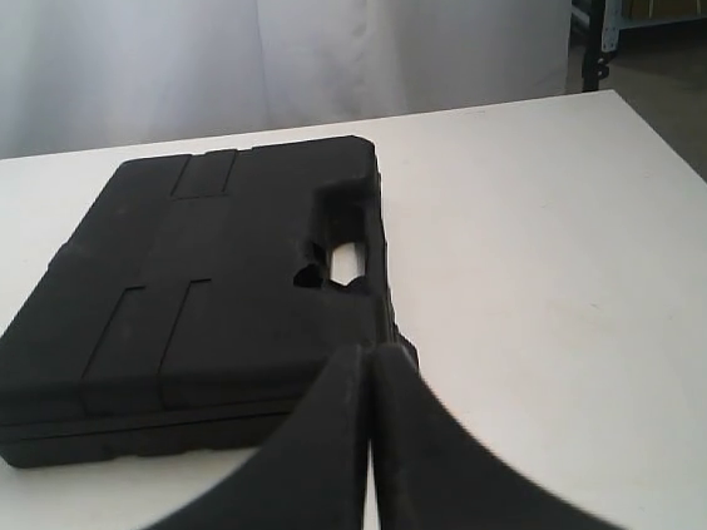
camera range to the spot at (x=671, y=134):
79.7 inches.
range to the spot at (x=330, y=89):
31.3 inches.
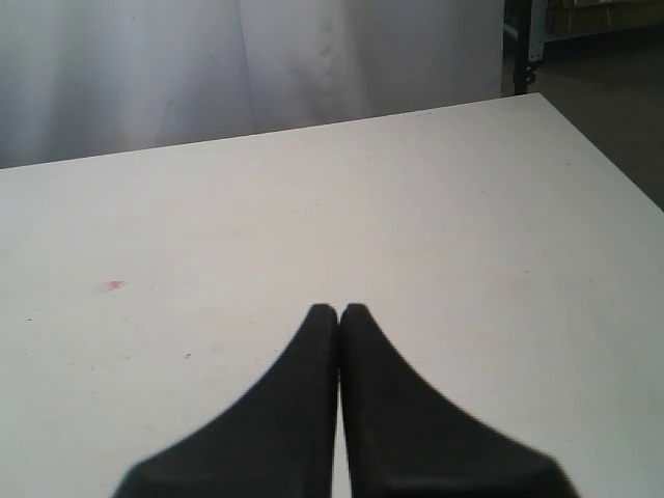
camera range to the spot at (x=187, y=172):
24.4 inches.
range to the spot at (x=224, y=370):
14.0 inches.
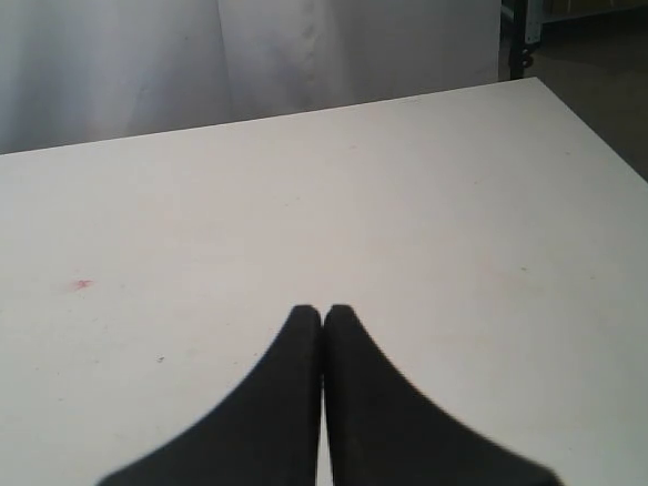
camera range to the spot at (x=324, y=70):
30.9 inches.
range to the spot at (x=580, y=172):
19.5 inches.
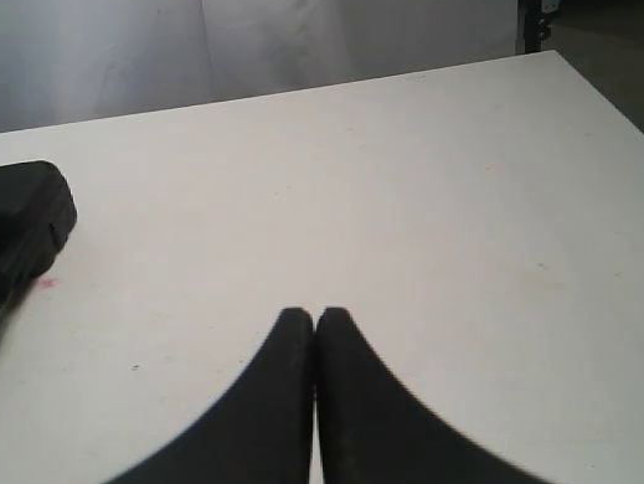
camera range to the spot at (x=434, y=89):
25.0 inches.
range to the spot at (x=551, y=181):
18.7 inches.
